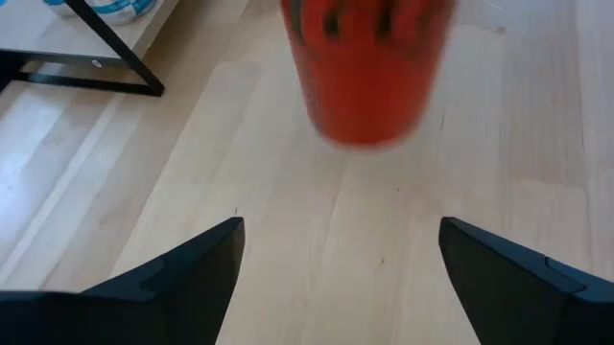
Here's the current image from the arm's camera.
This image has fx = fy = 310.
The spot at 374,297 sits 7.1 inches from the camera.
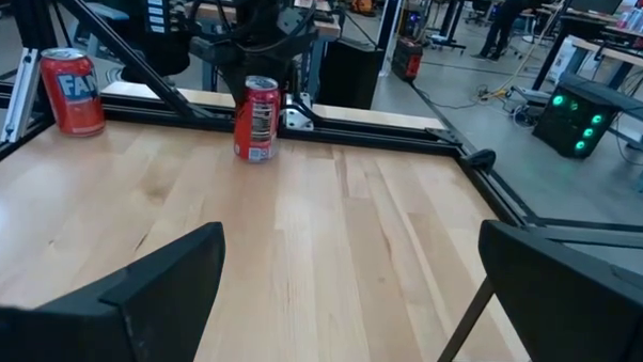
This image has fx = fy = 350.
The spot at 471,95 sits 160.9 inches from the camera.
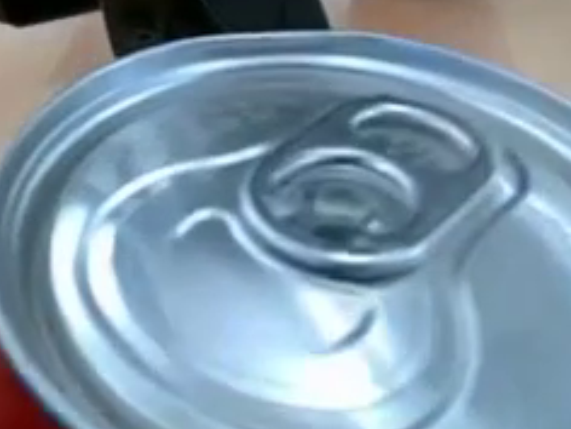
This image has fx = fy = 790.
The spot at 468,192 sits 3.4 inches from the camera.
